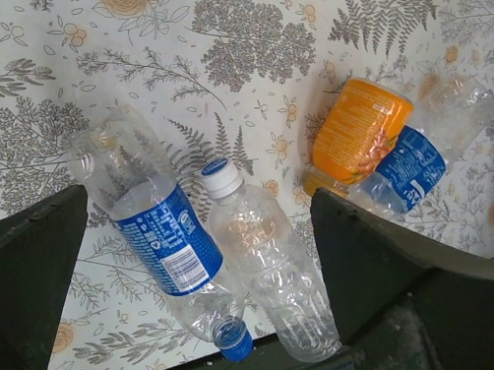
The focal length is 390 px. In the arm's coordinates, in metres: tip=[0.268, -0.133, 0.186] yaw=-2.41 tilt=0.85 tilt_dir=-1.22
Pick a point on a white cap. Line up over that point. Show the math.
White cap: at (222, 179)
Going straight down, the gripper lands at: (115, 149)
Error right in the image ~ 0.076 m
Error up in the image ~ -0.022 m
Image right, in the arm's axes = (cos(yaw), sin(yaw)) = (cos(-2.41), sin(-2.41)) = (-0.744, -0.668)
Image up, in the arm's axes = (-sin(yaw), cos(yaw)) = (0.668, -0.744)
Move = error right * image right + error up * image up = 0.076 * (-0.744, -0.668) + (-0.022) * (0.668, -0.744) = (-0.071, -0.034) m
Target = tip + move = (0.268, -0.133) + (-0.071, -0.034) = (0.197, -0.167) m
Distance to move = sqrt((-0.071)**2 + (-0.034)**2) = 0.079 m
Lined up before moving (within 0.02 m)? 0.079 >= 0.02, so no
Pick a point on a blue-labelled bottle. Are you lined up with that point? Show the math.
Blue-labelled bottle: at (119, 162)
Going straight down, the gripper lands at: (115, 149)
Error right in the image ~ 0.003 m
Error up in the image ~ -0.010 m
Image right, in the arm's axes = (cos(yaw), sin(yaw)) = (cos(-2.41), sin(-2.41)) = (-0.744, -0.668)
Image up, in the arm's axes = (-sin(yaw), cos(yaw)) = (0.668, -0.744)
Move = error right * image right + error up * image up = 0.003 * (-0.744, -0.668) + (-0.010) * (0.668, -0.744) = (-0.009, 0.005) m
Target = tip + move = (0.268, -0.133) + (-0.009, 0.005) = (0.259, -0.128) m
Distance to move = sqrt((-0.009)**2 + 0.005**2) = 0.010 m
Lined up (within 0.02 m)? 0.010 < 0.02, so yes
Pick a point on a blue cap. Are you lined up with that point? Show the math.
Blue cap: at (233, 339)
Going straight down, the gripper lands at: (115, 149)
Error right in the image ~ 0.092 m
Error up in the image ~ -0.161 m
Image right, in the arm's axes = (cos(yaw), sin(yaw)) = (cos(-2.41), sin(-2.41)) = (-0.744, -0.668)
Image up, in the arm's axes = (-sin(yaw), cos(yaw)) = (0.668, -0.744)
Move = error right * image right + error up * image up = 0.092 * (-0.744, -0.668) + (-0.161) * (0.668, -0.744) = (-0.176, 0.058) m
Target = tip + move = (0.268, -0.133) + (-0.176, 0.058) = (0.092, -0.075) m
Distance to move = sqrt((-0.176)**2 + 0.058**2) = 0.185 m
Lined up (within 0.02 m)? 0.185 >= 0.02, so no
